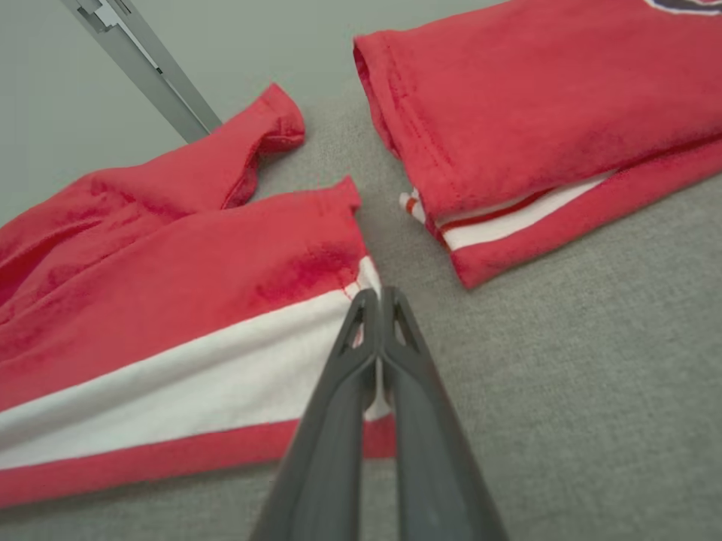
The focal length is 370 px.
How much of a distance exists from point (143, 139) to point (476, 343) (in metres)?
0.71

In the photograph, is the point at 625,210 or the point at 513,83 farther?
the point at 513,83

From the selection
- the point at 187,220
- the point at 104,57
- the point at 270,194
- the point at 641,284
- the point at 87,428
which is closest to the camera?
the point at 641,284

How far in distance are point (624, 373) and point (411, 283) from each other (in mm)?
79

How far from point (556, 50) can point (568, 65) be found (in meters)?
0.01

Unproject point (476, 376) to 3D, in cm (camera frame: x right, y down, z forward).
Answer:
(3.9, 3.6, 12.6)

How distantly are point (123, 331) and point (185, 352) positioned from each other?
4.5 cm

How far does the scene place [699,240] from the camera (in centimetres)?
12.3

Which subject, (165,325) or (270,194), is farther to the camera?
(270,194)

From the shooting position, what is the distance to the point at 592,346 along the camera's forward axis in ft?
0.39

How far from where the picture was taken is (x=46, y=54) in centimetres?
52.6

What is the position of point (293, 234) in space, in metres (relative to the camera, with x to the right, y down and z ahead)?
(-0.031, -0.017, 0.171)

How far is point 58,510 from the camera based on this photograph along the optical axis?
0.16 meters

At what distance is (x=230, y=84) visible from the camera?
587 mm

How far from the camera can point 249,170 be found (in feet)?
0.80

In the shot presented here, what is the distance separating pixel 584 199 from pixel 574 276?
3.0 cm

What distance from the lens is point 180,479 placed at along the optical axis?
14.5 centimetres

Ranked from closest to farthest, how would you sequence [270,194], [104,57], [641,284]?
[641,284] < [270,194] < [104,57]

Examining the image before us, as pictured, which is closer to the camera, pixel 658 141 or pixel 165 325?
pixel 658 141

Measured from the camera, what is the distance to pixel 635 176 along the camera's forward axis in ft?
0.44

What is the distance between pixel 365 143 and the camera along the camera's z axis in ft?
0.76

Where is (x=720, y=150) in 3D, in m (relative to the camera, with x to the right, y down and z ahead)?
(0.135, -0.045, 0.132)

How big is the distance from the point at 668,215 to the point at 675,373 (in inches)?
2.40
